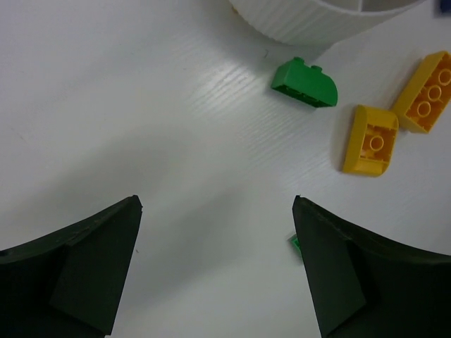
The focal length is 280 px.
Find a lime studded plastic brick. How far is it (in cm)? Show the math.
Pixel: (297, 80)
Edges: (300, 100), (316, 65)
Size in pixels = sqrt((316 - 300)^2 + (100 - 65)^2) = 38 px
Real size ≈ 3.1 cm
Distance = focal length * real size / size in pixels = 280 * 3.1 / 38 = 22.8 cm
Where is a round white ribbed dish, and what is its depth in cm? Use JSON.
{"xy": [290, 21], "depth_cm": 16.3}
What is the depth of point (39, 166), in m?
0.22
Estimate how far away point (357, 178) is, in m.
0.26
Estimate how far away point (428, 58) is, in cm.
24.3
